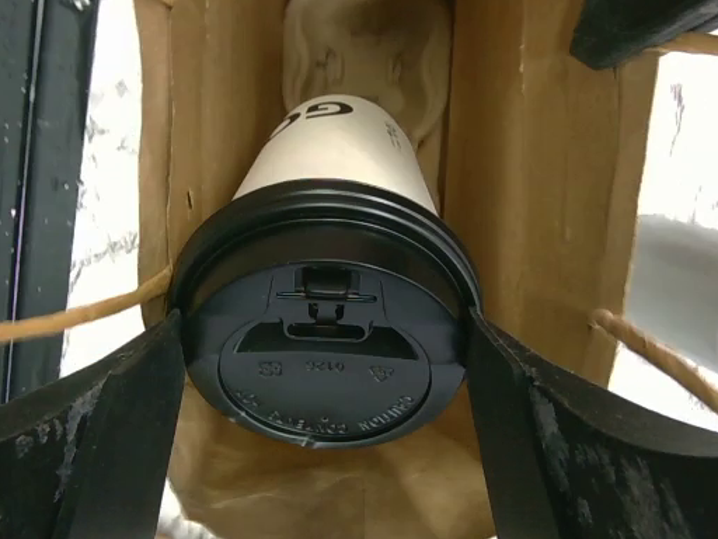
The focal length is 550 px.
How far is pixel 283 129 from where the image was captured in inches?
7.85

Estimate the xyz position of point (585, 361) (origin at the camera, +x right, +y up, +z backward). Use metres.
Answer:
(0.078, -0.032, -0.191)

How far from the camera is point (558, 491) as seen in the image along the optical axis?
3.26 inches

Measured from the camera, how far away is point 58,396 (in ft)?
0.300

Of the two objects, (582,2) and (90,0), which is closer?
(582,2)

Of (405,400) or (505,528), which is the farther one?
(405,400)

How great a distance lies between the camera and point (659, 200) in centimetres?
49.7

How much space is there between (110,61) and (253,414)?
0.296 m

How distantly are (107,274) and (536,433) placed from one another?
0.366 m

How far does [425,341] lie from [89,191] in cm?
31.6

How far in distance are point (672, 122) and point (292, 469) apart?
460 millimetres

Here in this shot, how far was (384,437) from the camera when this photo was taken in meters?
0.162

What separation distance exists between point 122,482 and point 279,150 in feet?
0.362

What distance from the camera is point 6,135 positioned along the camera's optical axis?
13.83 inches

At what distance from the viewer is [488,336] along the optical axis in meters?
0.124

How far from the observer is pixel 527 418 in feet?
0.312

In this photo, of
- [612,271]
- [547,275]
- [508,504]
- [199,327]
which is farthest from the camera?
[547,275]

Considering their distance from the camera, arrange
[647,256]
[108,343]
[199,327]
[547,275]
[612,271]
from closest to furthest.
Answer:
[199,327] → [612,271] → [547,275] → [108,343] → [647,256]

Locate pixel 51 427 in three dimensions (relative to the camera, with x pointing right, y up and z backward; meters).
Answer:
(-0.045, -0.023, -0.079)

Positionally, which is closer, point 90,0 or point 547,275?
point 547,275

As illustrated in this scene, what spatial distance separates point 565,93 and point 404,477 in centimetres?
13.2

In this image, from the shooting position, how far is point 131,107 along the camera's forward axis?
0.365 meters

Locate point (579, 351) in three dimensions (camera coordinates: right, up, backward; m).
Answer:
(0.077, -0.028, -0.192)
